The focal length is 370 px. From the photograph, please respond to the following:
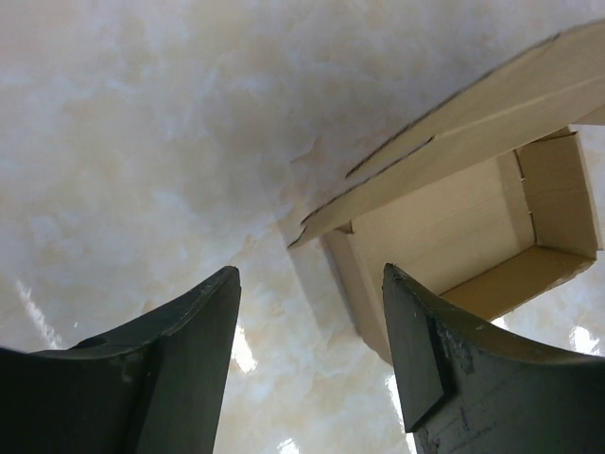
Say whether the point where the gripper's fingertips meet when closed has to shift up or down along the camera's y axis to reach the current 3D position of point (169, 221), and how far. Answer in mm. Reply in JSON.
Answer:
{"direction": "up", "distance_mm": 23}

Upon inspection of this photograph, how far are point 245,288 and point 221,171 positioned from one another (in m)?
0.07

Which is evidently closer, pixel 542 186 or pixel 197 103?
pixel 197 103

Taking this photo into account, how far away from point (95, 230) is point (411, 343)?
0.592ft

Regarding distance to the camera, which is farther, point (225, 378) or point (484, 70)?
point (484, 70)

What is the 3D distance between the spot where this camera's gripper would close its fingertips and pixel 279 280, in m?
0.10

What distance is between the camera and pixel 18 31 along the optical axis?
18.5cm

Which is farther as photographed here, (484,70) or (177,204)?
(484,70)

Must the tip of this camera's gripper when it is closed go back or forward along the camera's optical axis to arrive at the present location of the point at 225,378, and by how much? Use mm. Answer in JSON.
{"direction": "back", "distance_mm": 25}

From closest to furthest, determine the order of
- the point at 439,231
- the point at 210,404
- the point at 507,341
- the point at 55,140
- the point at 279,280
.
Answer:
the point at 507,341, the point at 210,404, the point at 55,140, the point at 279,280, the point at 439,231

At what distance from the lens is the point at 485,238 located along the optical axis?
30.3cm

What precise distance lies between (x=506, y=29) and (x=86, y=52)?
30.3cm

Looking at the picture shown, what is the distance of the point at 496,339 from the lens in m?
0.08

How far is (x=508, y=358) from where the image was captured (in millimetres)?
55

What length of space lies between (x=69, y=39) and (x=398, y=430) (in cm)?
33.9

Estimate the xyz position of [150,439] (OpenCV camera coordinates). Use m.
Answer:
(-0.031, 0.042, 0.072)

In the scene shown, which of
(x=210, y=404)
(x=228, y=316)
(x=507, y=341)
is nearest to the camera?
(x=507, y=341)

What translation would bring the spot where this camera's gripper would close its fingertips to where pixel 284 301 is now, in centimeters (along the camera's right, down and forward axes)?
(-1.6, 3.0, 9.7)

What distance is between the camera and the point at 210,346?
10.7cm

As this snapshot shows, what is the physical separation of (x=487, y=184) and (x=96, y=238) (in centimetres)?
28.4

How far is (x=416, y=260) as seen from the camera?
281mm

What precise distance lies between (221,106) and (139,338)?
0.574 feet

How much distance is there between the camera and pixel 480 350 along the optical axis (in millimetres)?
65

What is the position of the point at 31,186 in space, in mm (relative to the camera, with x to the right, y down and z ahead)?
(-145, -21, 192)

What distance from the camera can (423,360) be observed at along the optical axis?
0.09m

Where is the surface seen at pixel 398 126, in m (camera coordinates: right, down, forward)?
(0.066, -0.073, 0.266)

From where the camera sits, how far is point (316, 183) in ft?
0.81
